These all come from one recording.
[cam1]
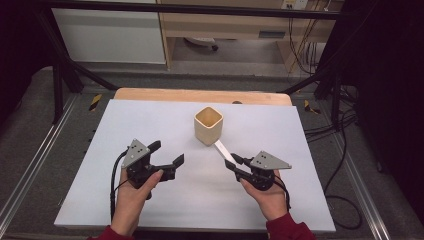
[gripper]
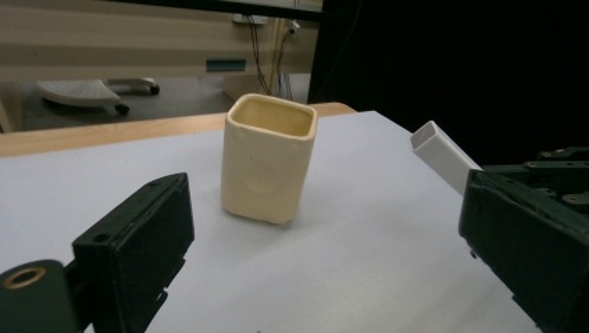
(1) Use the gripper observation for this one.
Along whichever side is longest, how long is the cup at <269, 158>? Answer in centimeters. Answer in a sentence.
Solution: Tip to tip, the cup at <269, 158> measures about 13.1 cm.
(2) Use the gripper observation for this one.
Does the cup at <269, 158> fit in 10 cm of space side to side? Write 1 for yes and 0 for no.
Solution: 1
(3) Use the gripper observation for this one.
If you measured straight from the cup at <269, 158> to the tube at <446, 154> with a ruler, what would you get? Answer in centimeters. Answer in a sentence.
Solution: Between the cup at <269, 158> and the tube at <446, 154>, the distance is 14.4 cm.
